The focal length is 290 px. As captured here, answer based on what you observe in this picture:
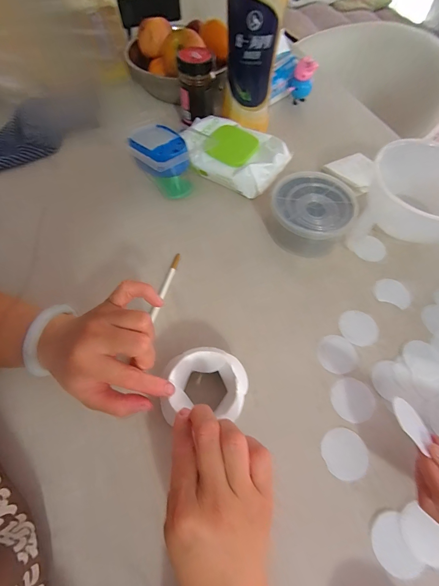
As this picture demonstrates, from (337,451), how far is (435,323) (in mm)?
216

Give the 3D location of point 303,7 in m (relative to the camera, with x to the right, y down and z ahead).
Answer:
(0.550, -1.878, 1.918)

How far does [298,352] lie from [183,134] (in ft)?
1.263

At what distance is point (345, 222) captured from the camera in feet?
1.301

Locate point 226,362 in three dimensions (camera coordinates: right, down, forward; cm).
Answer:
(0.8, 7.2, 30.3)

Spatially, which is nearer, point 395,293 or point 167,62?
point 395,293

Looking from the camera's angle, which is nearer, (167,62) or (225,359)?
(225,359)

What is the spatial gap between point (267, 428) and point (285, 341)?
10.2 centimetres

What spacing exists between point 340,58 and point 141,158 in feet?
2.391

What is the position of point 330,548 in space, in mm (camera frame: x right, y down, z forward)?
(104, 239, 274)

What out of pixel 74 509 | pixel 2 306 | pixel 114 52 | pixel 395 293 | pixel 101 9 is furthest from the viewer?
pixel 114 52

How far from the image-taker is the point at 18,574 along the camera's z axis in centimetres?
22.5

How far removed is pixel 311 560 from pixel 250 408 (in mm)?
140

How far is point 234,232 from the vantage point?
450mm

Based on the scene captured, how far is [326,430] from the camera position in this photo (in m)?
0.323

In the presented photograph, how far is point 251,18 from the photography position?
39.5cm

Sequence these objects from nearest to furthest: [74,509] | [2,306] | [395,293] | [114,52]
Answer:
1. [74,509]
2. [2,306]
3. [395,293]
4. [114,52]

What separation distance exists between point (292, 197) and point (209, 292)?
181 mm

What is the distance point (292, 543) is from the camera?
27.3cm

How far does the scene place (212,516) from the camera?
19.6 cm

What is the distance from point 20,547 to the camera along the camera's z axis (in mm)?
235

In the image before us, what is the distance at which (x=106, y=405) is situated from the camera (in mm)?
265
